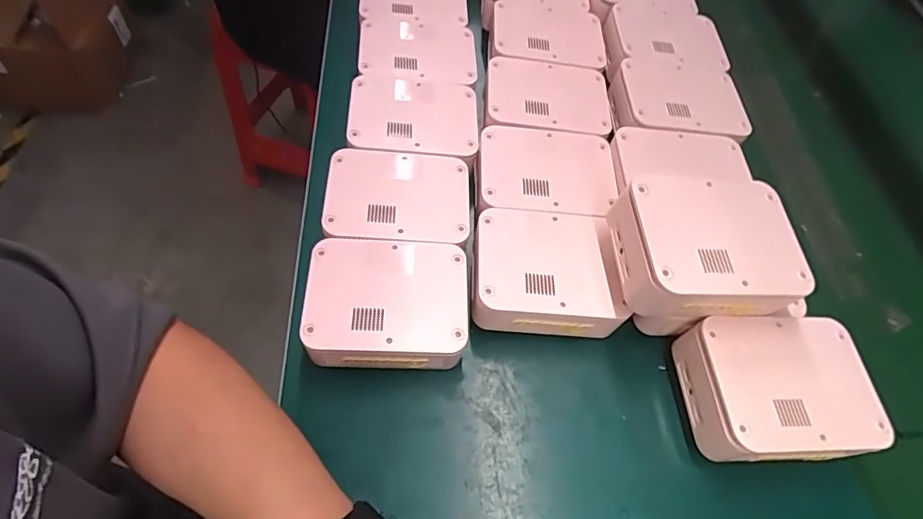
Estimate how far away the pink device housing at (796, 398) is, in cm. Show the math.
Endpoints: (681, 395), (875, 389)
Real size ~ 15.0 cm
Size in pixels = sqrt((875 - 681)**2 + (395 - 389)**2) = 194 px
Focal length ~ 500 px
Depth = focal length * real size / size in pixels = 500 * 15.0 / 194 = 38.7 cm
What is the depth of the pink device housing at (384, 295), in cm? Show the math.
Endpoints: (303, 303), (468, 303)
Real size ~ 13.9 cm
Size in pixels = 468 - 303 = 165 px
Depth = focal length * real size / size in pixels = 500 * 13.9 / 165 = 42.1 cm
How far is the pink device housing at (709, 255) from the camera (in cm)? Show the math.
Endpoints: (613, 249), (801, 249)
Real size ~ 14.0 cm
Size in pixels = 801 - 613 = 188 px
Depth = focal length * real size / size in pixels = 500 * 14.0 / 188 = 37.2 cm
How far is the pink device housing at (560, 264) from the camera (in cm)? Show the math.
Endpoints: (471, 312), (631, 312)
Real size ~ 13.7 cm
Size in pixels = 631 - 471 = 160 px
Depth = focal length * real size / size in pixels = 500 * 13.7 / 160 = 42.8 cm
